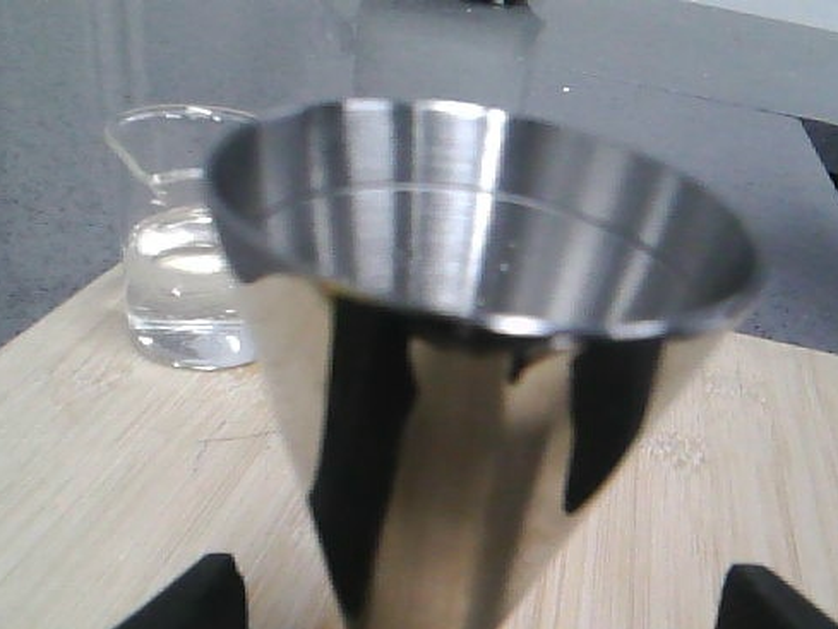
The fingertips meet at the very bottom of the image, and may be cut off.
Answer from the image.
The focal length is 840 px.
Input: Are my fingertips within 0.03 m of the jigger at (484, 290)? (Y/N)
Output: N
